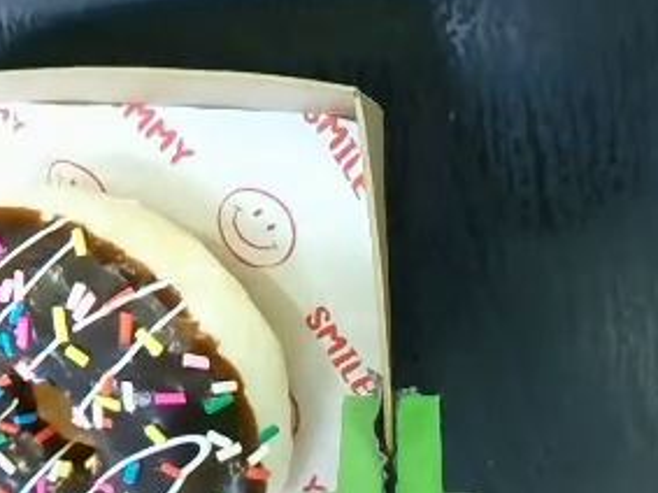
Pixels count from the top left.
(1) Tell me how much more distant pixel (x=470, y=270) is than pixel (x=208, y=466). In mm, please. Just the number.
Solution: 29
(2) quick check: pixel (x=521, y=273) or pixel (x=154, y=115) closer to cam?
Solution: pixel (x=154, y=115)
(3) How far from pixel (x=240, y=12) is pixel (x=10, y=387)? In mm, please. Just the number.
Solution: 91
